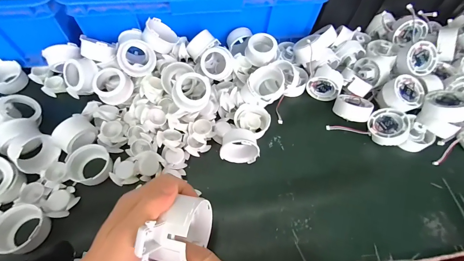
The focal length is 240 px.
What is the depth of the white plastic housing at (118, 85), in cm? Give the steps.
Opposite edges: (92, 86), (133, 86)
True size ≈ 6.5 cm
Apparent size = 133 - 92 = 41 px
Depth = focal length · true size / apparent size = 240 · 6.5 / 41 = 38.0 cm
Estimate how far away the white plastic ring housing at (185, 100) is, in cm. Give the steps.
Opposite edges: (191, 72), (191, 112)
True size ≈ 5.8 cm
Apparent size = 112 - 72 = 40 px
Depth = focal length · true size / apparent size = 240 · 5.8 / 40 = 34.8 cm
